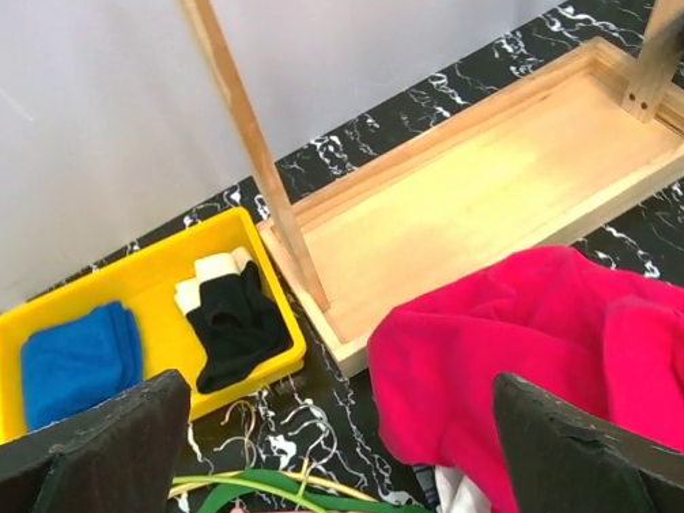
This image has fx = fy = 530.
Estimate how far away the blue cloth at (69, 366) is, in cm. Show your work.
Real size ~ 15.4 cm
Edge pixels: (21, 387), (139, 338)
Apparent size = sqrt((139 - 21)**2 + (387 - 338)**2) = 128 px
Depth = focal length * real size / apparent size = 530 * 15.4 / 128 = 63.8 cm
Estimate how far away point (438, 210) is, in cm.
71.4
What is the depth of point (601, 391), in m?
0.352
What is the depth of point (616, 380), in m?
0.323
